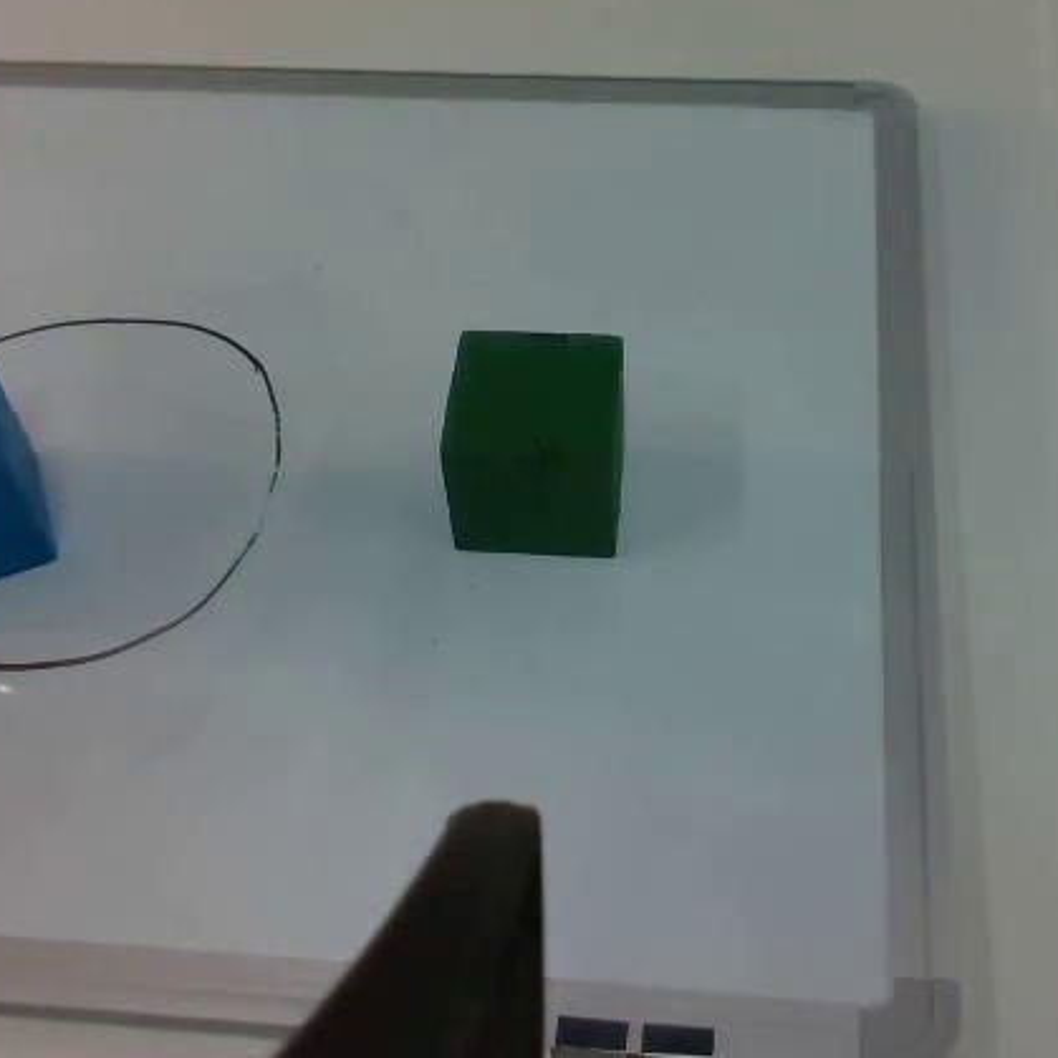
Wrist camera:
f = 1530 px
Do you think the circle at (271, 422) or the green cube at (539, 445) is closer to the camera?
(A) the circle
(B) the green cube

B

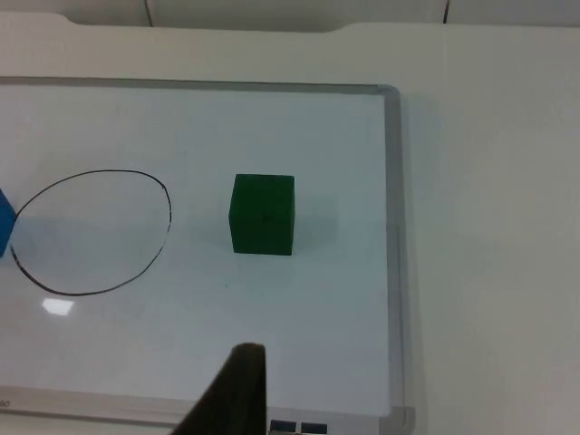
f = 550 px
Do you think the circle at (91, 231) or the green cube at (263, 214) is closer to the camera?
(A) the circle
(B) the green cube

B

